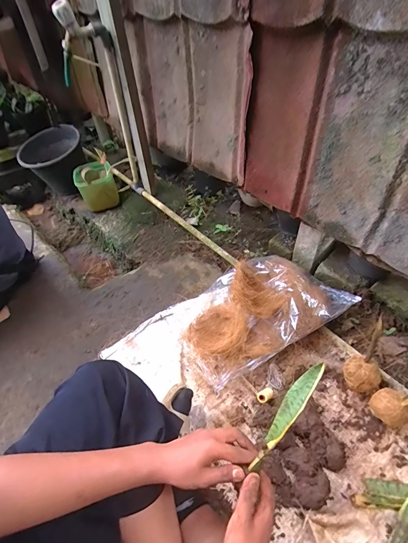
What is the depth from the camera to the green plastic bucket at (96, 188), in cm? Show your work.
Edges: (88, 163), (104, 211)
Actual size across the line of sight: about 22.1 cm
Size in the image = sqrt((104 - 88)^2 + (211 - 163)^2) = 51 px
Focal length: about 300 px
Distance from the camera = focal length * actual size / size in the image = 300 * 22.1 / 51 = 130.0 cm
